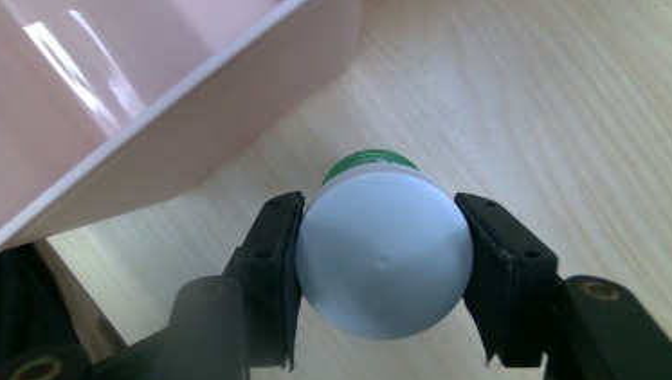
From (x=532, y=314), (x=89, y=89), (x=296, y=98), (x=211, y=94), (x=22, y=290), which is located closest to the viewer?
(x=532, y=314)

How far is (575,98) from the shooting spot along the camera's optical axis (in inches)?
8.28

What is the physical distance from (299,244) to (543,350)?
5.3cm

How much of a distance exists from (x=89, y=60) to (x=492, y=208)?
233 mm

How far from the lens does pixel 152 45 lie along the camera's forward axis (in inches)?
8.72

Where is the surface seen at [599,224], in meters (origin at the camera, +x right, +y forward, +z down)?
(0.149, 0.217, 0.019)

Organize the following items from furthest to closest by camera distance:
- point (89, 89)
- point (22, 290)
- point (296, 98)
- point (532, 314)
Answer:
point (22, 290), point (89, 89), point (296, 98), point (532, 314)

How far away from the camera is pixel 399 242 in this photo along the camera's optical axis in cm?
8.5

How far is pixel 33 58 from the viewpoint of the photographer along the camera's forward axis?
0.708 feet

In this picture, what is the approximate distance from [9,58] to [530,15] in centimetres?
27.1

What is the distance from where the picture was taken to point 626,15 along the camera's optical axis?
0.205 meters

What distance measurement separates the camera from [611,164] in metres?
0.213

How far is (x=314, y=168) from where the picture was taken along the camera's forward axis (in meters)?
0.221

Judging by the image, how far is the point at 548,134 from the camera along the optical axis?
21.3cm

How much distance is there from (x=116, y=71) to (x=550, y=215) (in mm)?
258

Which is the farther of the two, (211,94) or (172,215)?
(172,215)

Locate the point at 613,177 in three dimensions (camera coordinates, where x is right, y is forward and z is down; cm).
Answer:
(15.4, 21.4, -0.7)

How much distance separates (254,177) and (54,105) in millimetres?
112

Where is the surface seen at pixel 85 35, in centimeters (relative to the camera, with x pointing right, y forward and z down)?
(-14.0, 22.3, -8.7)

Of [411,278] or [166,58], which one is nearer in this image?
[411,278]

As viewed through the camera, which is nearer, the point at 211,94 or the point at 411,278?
the point at 411,278

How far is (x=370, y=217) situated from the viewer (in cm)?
8.4

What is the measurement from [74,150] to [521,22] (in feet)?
0.810
